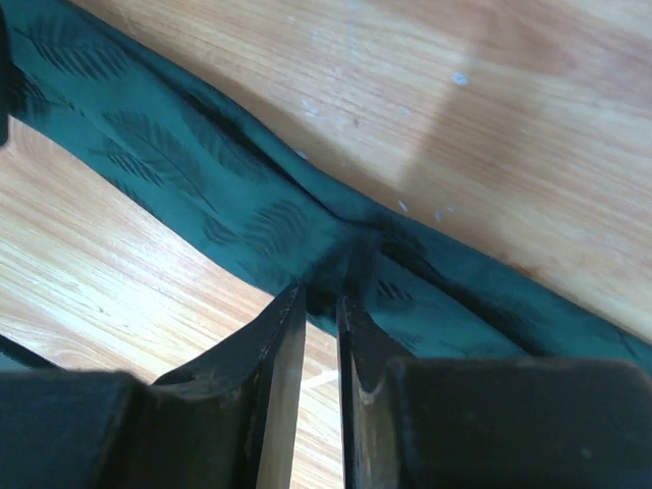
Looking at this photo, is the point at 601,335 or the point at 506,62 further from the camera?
the point at 601,335

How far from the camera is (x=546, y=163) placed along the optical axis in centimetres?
11.2

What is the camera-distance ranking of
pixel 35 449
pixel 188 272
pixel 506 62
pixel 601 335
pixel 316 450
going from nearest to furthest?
1. pixel 35 449
2. pixel 506 62
3. pixel 601 335
4. pixel 188 272
5. pixel 316 450

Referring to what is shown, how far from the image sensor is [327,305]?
0.153 m

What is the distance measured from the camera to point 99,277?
0.213 metres

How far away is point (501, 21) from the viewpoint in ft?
0.326

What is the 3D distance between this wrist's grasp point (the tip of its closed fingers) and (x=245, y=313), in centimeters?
5.2

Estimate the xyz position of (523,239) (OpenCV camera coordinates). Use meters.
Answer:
(0.058, -0.001, 0.126)

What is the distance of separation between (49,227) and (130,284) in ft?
0.152

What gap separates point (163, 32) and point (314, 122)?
53 millimetres

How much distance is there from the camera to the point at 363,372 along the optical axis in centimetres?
7.7

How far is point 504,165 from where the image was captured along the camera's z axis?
0.116 m

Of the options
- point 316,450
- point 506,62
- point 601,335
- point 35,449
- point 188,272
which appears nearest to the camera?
point 35,449

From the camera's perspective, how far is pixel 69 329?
252 mm

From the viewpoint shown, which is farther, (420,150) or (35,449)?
(420,150)

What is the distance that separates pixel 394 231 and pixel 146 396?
0.343 feet

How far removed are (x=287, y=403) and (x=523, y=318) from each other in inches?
2.96

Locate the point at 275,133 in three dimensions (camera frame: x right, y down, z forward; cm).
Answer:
(-1.6, -3.4, 13.6)

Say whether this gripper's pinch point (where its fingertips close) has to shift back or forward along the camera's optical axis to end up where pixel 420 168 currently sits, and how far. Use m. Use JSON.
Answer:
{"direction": "back", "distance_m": 0.024}

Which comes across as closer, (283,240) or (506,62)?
(506,62)

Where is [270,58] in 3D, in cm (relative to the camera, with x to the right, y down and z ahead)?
(-1.6, -5.3, 12.4)

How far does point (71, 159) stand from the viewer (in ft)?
0.578

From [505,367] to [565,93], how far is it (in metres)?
0.094

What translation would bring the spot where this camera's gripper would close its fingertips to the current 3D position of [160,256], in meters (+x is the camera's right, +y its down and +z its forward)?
(-0.069, -0.012, 0.039)

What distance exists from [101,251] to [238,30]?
5.01 inches

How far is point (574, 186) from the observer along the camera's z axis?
0.370 ft

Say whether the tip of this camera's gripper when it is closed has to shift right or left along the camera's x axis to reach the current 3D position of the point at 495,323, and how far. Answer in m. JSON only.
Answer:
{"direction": "right", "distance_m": 0.055}
